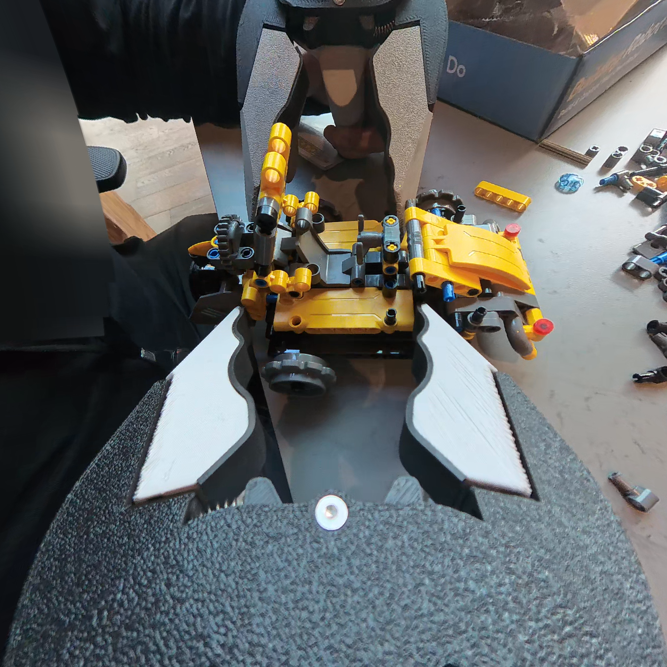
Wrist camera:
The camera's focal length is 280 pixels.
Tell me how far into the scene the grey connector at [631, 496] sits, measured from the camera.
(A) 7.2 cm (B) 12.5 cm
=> B
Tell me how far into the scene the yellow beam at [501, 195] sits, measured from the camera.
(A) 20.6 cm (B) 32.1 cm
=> A
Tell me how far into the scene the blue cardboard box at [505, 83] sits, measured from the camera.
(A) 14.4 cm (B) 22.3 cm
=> B
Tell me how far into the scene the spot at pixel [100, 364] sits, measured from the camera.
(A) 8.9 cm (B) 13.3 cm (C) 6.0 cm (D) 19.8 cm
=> D
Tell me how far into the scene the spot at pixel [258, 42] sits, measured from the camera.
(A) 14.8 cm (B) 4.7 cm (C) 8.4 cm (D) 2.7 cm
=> A
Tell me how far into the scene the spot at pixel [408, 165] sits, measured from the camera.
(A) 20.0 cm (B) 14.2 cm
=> B
